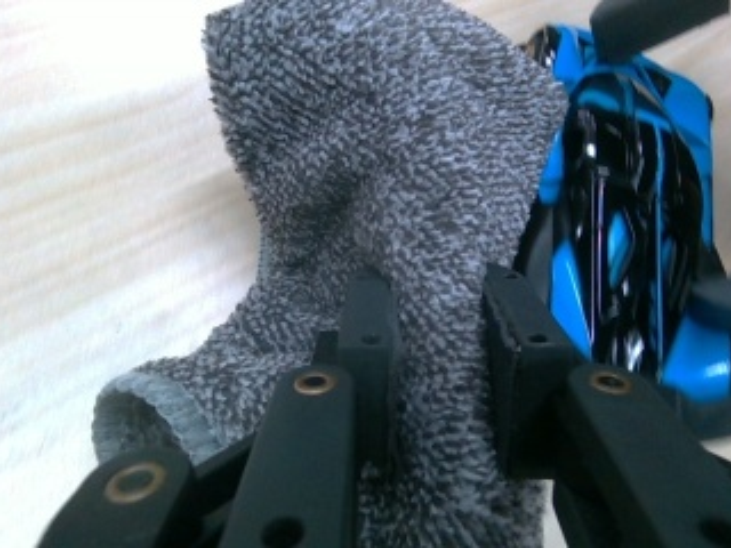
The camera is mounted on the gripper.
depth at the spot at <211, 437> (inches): 3.3
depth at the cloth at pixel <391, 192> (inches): 3.6
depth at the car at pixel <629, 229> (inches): 5.0
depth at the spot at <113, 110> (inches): 5.7
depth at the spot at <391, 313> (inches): 3.2
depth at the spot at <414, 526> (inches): 3.0
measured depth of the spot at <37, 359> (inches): 4.6
